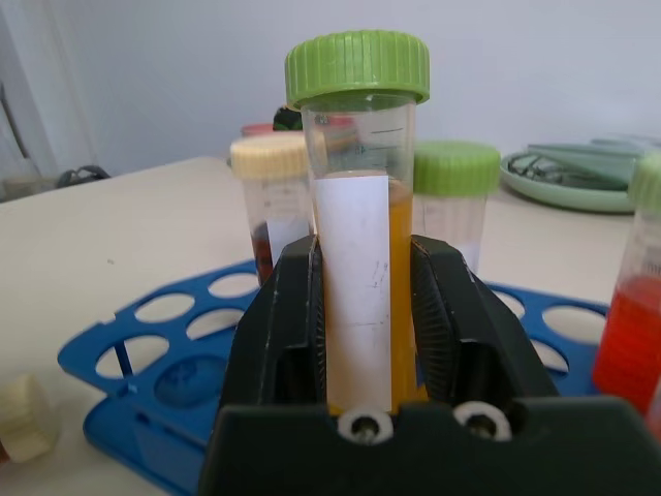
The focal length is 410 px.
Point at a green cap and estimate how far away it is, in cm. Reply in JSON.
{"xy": [349, 61], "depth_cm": 8.0}
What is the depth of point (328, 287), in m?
0.093
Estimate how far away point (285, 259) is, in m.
0.088
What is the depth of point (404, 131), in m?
0.092
